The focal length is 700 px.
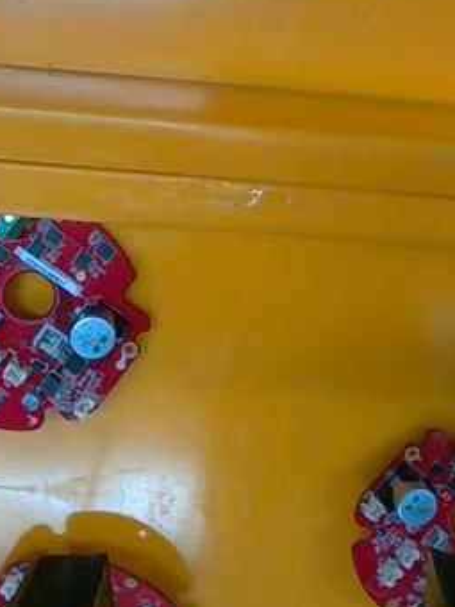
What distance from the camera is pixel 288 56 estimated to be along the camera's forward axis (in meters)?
0.237

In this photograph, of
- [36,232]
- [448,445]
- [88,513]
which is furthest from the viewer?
[88,513]

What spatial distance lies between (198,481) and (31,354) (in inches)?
3.47

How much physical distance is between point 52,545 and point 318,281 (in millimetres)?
166

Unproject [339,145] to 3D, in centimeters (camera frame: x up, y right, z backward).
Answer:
(4.3, 3.0, -18.5)

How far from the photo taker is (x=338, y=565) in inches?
12.42

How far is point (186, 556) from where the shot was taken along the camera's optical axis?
1.039ft

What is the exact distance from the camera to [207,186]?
19.1cm

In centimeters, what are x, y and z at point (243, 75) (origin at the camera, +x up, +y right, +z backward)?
(8.0, 0.6, -24.0)

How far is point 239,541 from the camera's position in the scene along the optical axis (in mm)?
313

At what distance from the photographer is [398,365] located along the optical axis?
0.914 ft

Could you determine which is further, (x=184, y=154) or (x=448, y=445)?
(x=448, y=445)

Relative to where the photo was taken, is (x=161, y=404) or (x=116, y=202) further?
(x=161, y=404)

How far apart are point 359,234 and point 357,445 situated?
127 mm

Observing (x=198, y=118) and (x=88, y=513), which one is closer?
(x=198, y=118)

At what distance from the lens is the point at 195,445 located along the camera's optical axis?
296 mm

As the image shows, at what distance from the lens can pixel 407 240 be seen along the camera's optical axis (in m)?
0.194

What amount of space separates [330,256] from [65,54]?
12.0 centimetres

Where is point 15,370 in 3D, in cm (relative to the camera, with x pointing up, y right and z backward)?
(-2.5, -8.0, -27.3)

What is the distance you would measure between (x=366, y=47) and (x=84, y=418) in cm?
18.1

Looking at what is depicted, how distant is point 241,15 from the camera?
233 millimetres

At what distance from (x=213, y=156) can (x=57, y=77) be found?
0.278ft

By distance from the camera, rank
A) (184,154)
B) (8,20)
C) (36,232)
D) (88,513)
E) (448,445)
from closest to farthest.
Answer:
(184,154), (8,20), (36,232), (448,445), (88,513)
